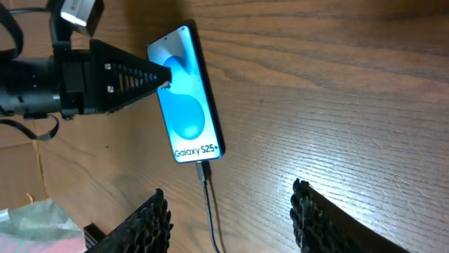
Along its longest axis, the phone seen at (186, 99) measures 6.1 in.
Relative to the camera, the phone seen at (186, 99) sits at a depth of 10.6 in.
